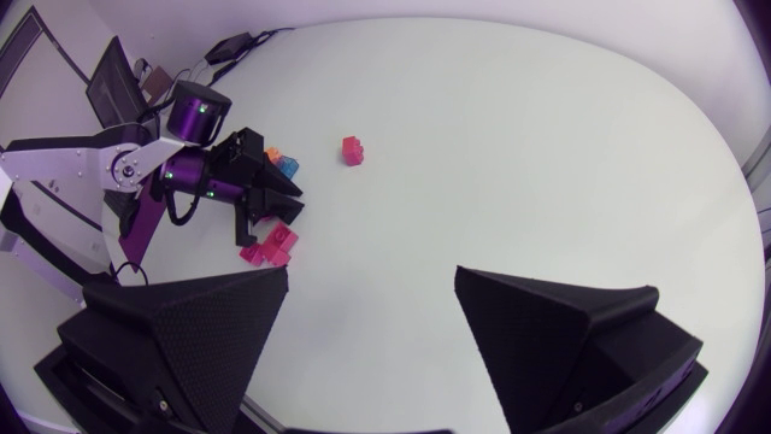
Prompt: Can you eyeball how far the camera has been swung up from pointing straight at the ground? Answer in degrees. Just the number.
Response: 29

